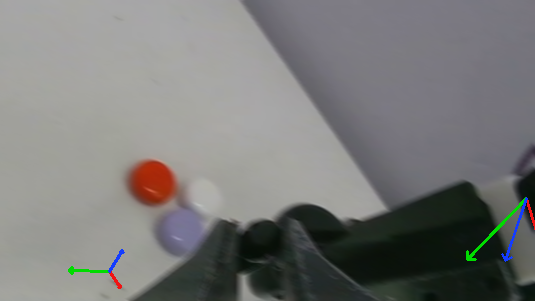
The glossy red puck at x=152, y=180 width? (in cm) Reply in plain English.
Measured across, the glossy red puck at x=152, y=180 comes to 4.9cm.

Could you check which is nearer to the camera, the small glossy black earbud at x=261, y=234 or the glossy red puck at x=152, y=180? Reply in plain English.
Between the small glossy black earbud at x=261, y=234 and the glossy red puck at x=152, y=180, the one more in the foreground is the small glossy black earbud.

